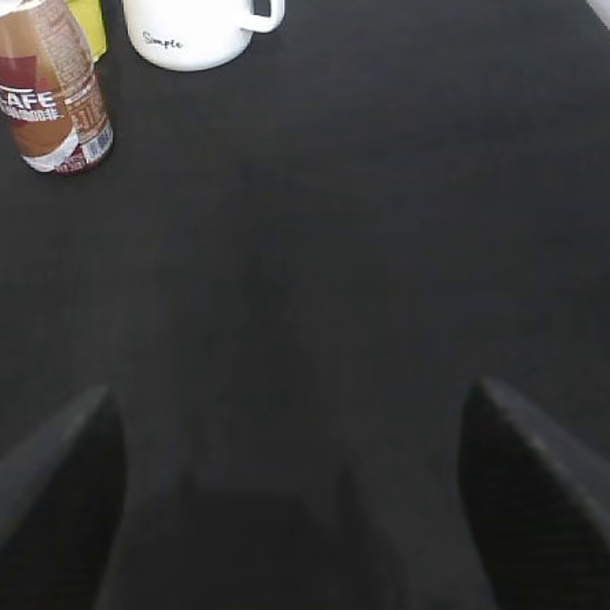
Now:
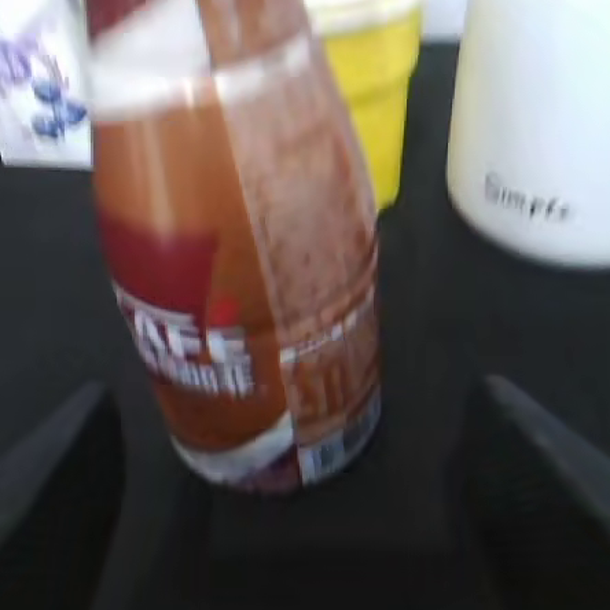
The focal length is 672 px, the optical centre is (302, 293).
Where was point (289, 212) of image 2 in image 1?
[57, 45]
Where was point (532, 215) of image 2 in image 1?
[166, 48]
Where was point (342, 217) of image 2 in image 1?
[76, 46]
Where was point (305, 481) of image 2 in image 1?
[88, 162]
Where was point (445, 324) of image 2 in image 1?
[137, 102]
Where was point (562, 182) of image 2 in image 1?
[174, 31]
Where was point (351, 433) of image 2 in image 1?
[101, 139]
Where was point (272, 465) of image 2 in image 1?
[72, 154]
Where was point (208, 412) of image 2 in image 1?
[42, 133]
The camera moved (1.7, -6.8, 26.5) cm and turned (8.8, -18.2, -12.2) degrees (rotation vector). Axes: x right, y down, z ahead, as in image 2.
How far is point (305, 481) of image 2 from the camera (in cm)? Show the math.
Match in image 1: (88, 162)
Lens distortion: small
Corrected for the turn = (88, 162) rotated by (-8.8, 18.2, 12.2) degrees = (329, 253)
Shift in y = 253 − 481 = -228 px
Pixels from centre = 253 − 293 = -40 px
Depth = (focal length × move down − pixels from centre × move ahead) / shift = (672 × (-6.8) − (-40) × 26.5) / (-228) = (-4569.6 − (-1060)) / (-228) = -3509.6 / (-228) = 15.4 cm
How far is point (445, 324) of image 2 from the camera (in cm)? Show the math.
Match in image 1: (137, 102)
Lens distortion: small
Corrected for the turn = (137, 102) rotated by (-8.8, 18.2, 12.2) degrees = (385, 206)
Shift in y = 206 − 324 = -118 px
Pixels from centre = 206 − 293 = -87 px
Depth = (focal length × move down − pixels from centre × move ahead) / shift = (672 × (-6.8) − (-87) × 26.5) / (-118) = (-4569.6 − (-2305.5)) / (-118) = -2264.1 / (-118) = 19.2 cm
